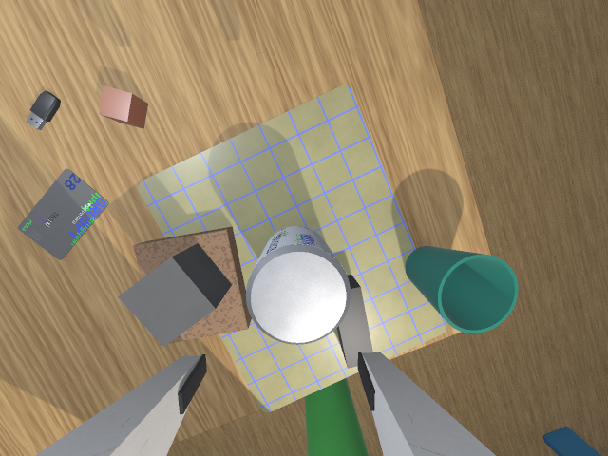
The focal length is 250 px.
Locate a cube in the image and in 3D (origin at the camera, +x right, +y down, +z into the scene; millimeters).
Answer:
(177, 294), at (-102, 53, 197)

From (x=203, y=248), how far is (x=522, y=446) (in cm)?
207.3

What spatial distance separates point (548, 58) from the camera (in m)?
1.083

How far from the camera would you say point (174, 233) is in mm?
269

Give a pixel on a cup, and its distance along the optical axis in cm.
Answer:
(466, 287), 25.1 cm

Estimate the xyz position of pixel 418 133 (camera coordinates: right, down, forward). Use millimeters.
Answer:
(124, -103, 266)

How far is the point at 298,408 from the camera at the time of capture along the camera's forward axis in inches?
49.53

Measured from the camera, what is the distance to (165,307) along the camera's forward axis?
0.649 ft

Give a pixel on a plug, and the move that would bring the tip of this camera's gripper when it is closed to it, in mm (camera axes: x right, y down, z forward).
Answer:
(44, 109), offset (-246, -168, 145)

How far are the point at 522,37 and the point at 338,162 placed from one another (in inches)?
56.32

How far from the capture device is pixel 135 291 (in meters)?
0.195

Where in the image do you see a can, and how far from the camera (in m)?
(297, 288), 0.168 m

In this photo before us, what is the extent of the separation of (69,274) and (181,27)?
0.938 feet

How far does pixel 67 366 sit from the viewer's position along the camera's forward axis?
28.4 cm

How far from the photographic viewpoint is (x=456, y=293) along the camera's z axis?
0.256 m

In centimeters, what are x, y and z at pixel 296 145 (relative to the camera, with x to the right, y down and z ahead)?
(-0.8, -8.8, 26.2)

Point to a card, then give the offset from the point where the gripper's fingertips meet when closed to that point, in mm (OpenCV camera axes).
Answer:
(63, 215), offset (-247, -66, 165)

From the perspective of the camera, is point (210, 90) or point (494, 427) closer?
point (210, 90)

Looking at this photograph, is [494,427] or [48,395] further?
[494,427]

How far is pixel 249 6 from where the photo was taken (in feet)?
0.797

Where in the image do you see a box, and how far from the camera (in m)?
[224,260], 0.250 m

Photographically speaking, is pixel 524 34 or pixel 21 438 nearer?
pixel 21 438

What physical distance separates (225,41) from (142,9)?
0.084 m
